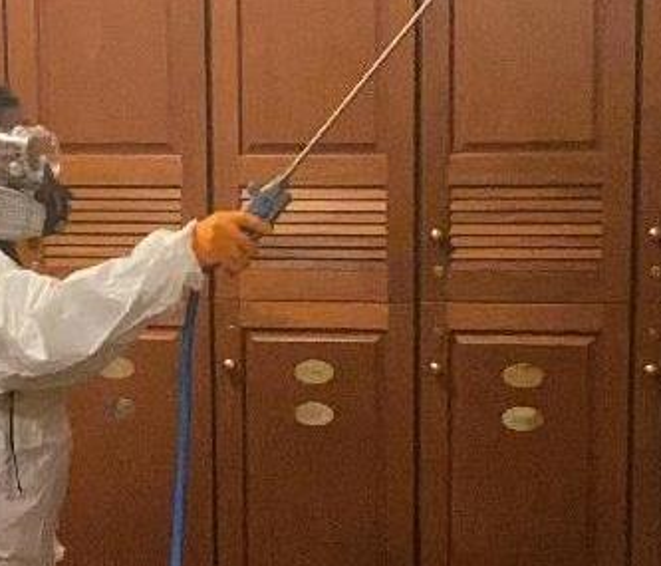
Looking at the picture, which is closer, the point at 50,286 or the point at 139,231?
the point at 50,286

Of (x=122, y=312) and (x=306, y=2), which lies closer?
(x=122, y=312)

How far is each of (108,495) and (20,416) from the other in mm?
835

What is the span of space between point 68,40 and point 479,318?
946 mm

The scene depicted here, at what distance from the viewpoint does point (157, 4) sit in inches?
114

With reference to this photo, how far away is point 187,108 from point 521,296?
28.4 inches

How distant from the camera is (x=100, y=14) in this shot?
2931 millimetres

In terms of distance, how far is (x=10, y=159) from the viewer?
2260 mm

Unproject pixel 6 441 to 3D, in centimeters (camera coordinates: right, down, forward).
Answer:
(-46, 23, 219)

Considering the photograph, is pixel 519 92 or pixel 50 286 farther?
pixel 519 92

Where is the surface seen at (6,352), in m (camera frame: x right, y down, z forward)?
(-0.44, 0.09, 2.09)

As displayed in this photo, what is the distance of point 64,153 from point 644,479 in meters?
1.25

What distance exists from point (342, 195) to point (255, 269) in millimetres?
218

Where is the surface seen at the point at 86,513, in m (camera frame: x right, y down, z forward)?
(-0.48, 0.45, 3.03)

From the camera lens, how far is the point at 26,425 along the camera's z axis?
2.22 m

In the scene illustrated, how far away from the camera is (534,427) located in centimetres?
283

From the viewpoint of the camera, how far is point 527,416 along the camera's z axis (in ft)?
9.31

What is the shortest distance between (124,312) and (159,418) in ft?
2.97

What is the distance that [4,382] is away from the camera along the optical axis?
7.00 feet

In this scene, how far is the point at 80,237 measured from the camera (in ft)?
9.79

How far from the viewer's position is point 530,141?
2.79 meters
